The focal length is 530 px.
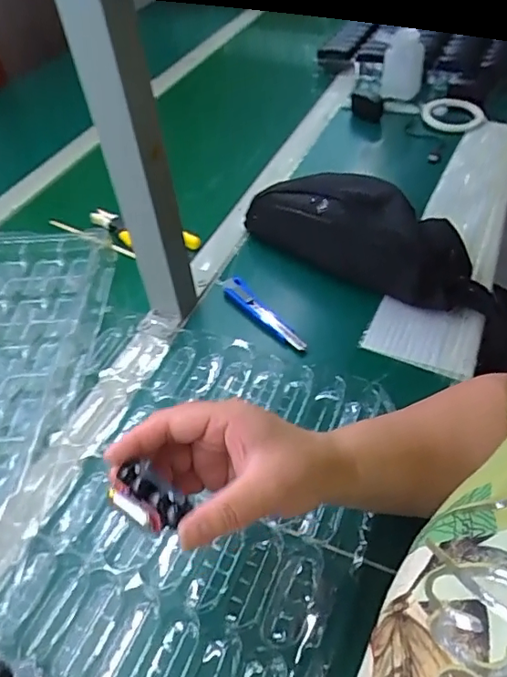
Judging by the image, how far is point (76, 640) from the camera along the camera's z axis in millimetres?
381

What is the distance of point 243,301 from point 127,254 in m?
0.20

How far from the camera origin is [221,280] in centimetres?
61.9

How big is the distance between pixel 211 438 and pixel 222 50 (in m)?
1.02

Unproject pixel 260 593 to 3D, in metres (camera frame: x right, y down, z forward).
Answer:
(0.005, 0.188, 0.393)

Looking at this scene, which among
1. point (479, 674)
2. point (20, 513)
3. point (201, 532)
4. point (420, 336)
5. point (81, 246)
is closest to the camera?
point (479, 674)

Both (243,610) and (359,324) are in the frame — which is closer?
(243,610)

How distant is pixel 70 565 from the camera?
41.0 cm

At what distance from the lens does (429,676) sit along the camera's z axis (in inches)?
10.17

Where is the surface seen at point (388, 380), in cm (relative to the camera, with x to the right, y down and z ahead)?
(13.0, 4.1, 51.7)

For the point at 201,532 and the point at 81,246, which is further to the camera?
the point at 81,246

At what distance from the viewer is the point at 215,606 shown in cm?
38.6

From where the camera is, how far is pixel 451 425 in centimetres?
39.1

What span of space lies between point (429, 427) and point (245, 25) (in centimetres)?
106.0

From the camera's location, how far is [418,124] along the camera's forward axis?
0.82 m

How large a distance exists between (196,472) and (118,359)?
0.23 m

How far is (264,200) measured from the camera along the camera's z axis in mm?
643

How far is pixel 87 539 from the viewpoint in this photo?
0.43 metres

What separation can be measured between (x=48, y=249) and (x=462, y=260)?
47.0 cm

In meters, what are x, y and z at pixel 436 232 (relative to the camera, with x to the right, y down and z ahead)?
(0.200, -0.116, 0.585)

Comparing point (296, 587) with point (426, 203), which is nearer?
point (296, 587)

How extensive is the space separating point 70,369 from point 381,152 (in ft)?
1.72

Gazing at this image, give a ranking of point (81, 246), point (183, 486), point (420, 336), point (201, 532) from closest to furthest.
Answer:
1. point (201, 532)
2. point (183, 486)
3. point (420, 336)
4. point (81, 246)
